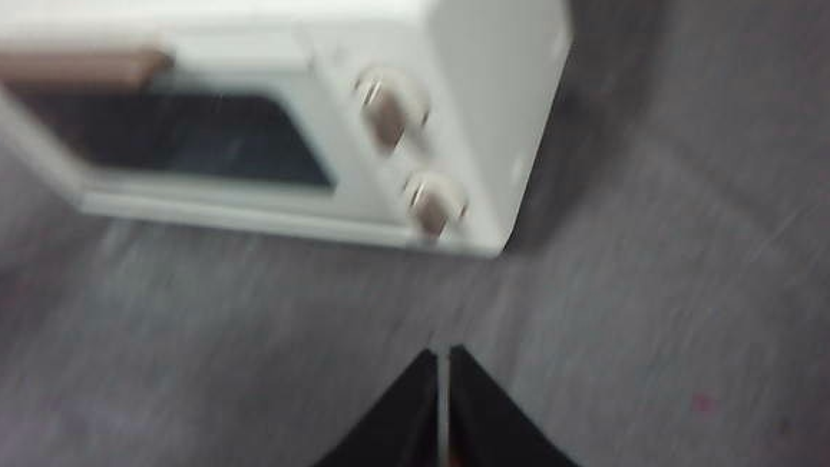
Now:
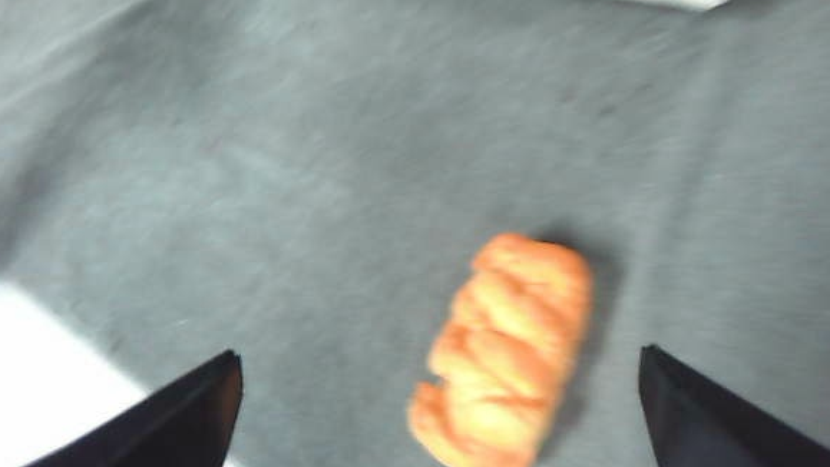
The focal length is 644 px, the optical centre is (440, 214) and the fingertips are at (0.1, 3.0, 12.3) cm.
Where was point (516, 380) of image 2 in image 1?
out of view
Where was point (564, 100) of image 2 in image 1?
[394, 329]
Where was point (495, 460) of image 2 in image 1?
out of view
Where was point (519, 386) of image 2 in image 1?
out of view
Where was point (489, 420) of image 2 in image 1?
out of view
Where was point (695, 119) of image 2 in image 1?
[499, 336]
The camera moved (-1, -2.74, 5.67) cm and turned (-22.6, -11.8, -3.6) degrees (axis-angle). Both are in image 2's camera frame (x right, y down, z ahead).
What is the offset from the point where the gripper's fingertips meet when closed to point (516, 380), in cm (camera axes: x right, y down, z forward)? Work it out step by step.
In image 1: out of view, so can't triangulate
Estimated depth ≈ 27.3 cm
Right of the camera = (x − centre x) × depth ÷ focal length = (516 − 440) × 27.3 ÷ 644 = 3.2 cm
Down from the camera = (y − centre y) × depth ÷ focal length = (380 − 214) × 27.3 ÷ 644 = 7.0 cm
From the fingertips = (right, down, depth) − fingertips = (3.2, 7.0, 27.3) − (0.1, 3.0, 12.3) = (3.1, 4.0, 15.0) cm
Between the fingers? no
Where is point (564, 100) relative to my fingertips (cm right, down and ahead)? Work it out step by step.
In image 1: (394, 329)
Lens distortion: small
With the camera's turn undone = (394, 329) rotated by (22.6, 11.8, 3.6) degrees = (530, 72)
Parallax in x = 530 − 564 = -34 px
Pixels from centre = 530 − 440 = 90 px
Depth = (focal length × move right − pixels from centre × move ahead) ÷ parallax = (644 × (-1) − 90 × 5.67) ÷ (-34) = (-644 − 510.3) ÷ (-34) = -1154.3 ÷ (-34) = 33.9 cm
Right of the camera = (x − centre x) × depth ÷ focal length = (564 − 440) × 33.9 ÷ 644 = 6.5 cm
Down from the camera = (y − centre y) × depth ÷ focal length = (100 − 214) × 33.9 ÷ 644 = -6.0 cm
From the fingertips = (right, down, depth) − fingertips = (6.5, -6.0, 33.9) − (0.1, 3.0, 12.3) = (6.4, -9.0, 21.6) cm
Between the fingers? no
